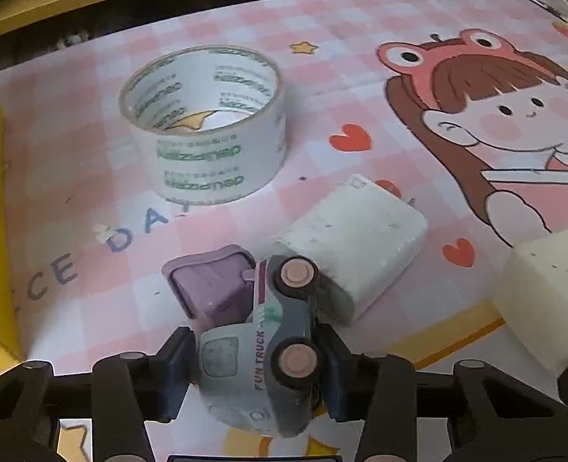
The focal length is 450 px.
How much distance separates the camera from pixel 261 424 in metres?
0.124

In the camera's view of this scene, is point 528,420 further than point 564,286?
No

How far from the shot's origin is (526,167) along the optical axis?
0.235m

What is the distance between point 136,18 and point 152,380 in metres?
0.439

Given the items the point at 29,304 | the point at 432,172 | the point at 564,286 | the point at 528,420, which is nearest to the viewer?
the point at 528,420

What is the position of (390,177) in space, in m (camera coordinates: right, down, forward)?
(0.057, -0.028, 0.229)

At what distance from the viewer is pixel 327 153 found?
24.0cm

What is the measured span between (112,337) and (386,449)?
0.140 meters

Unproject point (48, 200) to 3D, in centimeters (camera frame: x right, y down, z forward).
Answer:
(-13.0, -1.7, 22.2)

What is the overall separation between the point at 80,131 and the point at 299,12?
219mm

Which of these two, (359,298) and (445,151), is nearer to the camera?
(359,298)

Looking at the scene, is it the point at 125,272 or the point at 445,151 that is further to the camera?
the point at 445,151

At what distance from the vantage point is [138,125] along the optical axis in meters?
0.188

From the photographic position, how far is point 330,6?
1.201ft

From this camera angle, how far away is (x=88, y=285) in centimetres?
18.8

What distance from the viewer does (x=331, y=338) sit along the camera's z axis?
0.126m

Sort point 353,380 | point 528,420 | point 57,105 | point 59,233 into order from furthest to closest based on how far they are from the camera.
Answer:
point 57,105 > point 59,233 > point 353,380 > point 528,420

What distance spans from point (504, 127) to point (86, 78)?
11.84 inches

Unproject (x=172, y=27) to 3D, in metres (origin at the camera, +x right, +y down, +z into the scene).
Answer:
(-0.093, -0.174, 0.344)

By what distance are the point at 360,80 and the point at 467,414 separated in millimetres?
252

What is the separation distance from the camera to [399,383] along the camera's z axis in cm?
8.7

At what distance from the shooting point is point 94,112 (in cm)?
27.0

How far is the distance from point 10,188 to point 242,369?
0.197m
